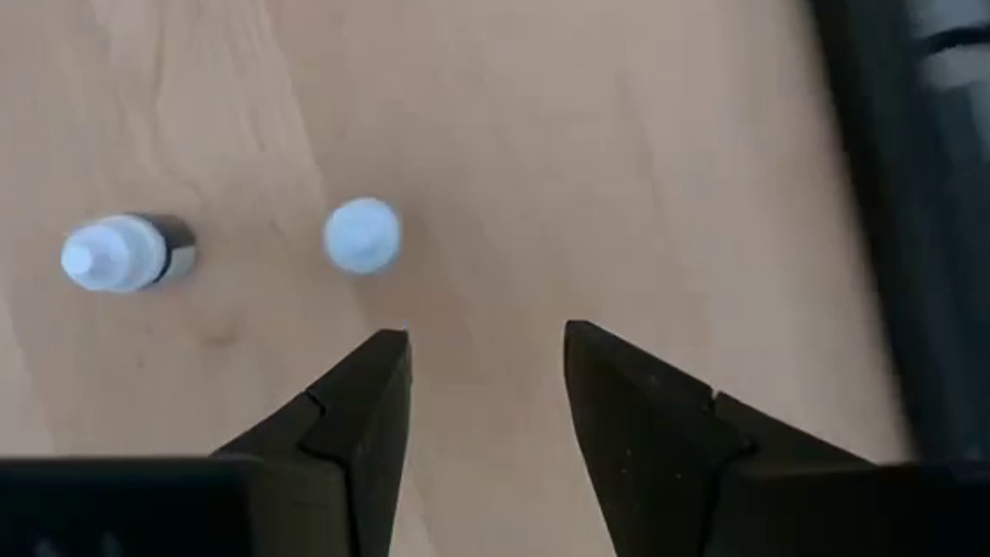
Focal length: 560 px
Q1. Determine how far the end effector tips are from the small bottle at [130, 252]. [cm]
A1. 7.9 cm

